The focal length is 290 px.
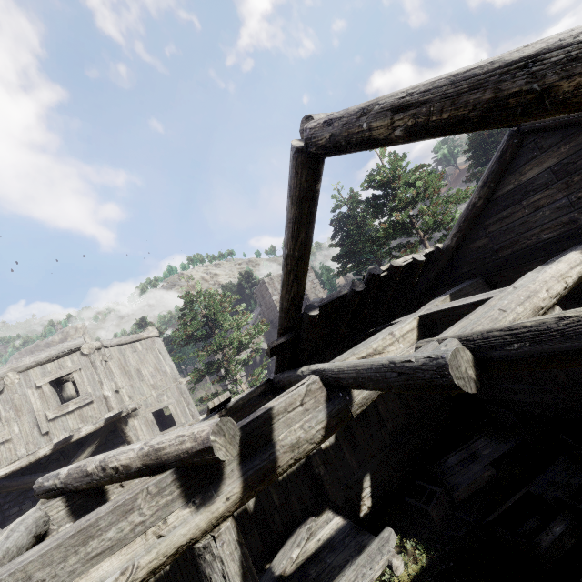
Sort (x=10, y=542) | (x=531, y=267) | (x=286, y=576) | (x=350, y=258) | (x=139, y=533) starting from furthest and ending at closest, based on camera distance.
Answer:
(x=350, y=258)
(x=531, y=267)
(x=286, y=576)
(x=10, y=542)
(x=139, y=533)

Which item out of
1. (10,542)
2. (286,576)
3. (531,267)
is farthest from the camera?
(531,267)

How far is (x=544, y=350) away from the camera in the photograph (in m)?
2.29

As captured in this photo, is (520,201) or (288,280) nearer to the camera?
(288,280)

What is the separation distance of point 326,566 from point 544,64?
691 centimetres

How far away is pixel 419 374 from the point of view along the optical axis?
2.91 meters

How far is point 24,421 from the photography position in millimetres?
9539

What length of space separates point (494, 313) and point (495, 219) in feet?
13.4

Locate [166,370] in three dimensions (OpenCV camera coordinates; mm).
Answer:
(-5769, 3698, 13523)

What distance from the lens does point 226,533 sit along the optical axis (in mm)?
3436

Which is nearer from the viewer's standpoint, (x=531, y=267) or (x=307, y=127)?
(x=307, y=127)

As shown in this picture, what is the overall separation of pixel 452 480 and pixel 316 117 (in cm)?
772

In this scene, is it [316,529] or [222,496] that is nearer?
[222,496]

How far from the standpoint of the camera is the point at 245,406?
629cm

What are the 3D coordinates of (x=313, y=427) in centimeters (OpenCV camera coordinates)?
(32, 194, 413)

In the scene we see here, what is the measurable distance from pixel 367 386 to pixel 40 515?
210 inches

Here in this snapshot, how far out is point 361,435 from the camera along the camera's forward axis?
7230mm

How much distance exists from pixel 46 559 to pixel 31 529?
1.90 metres

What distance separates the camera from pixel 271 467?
3781 millimetres

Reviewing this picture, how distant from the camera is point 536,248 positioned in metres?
5.84

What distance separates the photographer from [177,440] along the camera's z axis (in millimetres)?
3398

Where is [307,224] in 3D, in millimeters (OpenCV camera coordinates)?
(245, -975, 4246)

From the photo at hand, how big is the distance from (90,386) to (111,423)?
5.02ft
